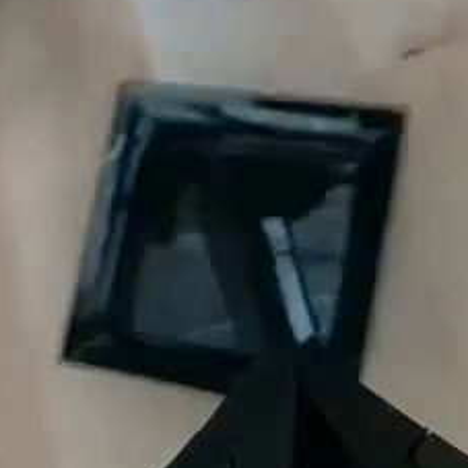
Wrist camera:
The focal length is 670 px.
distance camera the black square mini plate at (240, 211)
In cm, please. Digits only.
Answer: 15.3
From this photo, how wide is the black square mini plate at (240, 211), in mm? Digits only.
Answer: 68
